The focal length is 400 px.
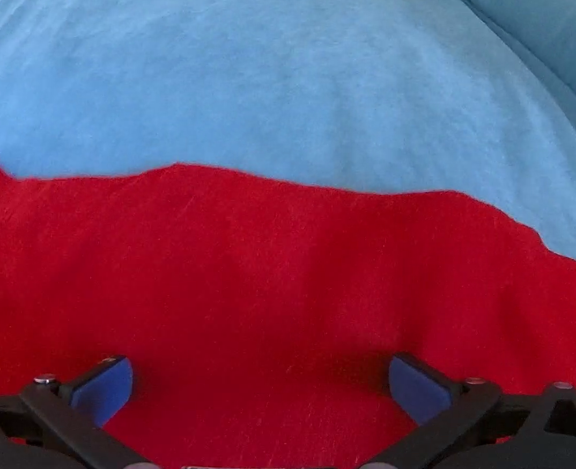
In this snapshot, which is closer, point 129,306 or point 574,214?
point 129,306

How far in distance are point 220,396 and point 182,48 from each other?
0.750ft

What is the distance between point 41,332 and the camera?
128 mm

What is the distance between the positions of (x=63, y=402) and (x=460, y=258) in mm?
144

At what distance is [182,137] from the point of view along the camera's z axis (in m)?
0.20

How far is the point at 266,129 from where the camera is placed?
200mm

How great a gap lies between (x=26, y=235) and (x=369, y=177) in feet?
0.53

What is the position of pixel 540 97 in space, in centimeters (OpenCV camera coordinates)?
(18.2, -10.2, 23.4)

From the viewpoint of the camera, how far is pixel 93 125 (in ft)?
0.66

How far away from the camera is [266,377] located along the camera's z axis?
0.13 meters

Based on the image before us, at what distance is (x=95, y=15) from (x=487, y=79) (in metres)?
0.33

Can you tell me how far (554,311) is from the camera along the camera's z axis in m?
0.14

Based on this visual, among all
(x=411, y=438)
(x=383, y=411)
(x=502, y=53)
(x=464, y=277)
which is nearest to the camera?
(x=411, y=438)

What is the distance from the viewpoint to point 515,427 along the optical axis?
80 mm

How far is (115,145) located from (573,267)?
0.779ft

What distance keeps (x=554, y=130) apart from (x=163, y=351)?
0.26m

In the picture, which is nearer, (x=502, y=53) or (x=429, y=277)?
(x=429, y=277)

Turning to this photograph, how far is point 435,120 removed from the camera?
21.0 cm

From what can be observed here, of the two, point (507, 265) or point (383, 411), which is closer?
point (383, 411)

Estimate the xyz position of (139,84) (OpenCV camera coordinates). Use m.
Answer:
(-0.090, -0.095, 0.223)

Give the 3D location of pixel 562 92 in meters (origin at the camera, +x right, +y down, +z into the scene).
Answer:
(0.212, -0.114, 0.241)

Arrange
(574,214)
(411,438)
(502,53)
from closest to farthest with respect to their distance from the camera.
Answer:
(411,438)
(574,214)
(502,53)

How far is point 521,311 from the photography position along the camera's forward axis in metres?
0.14
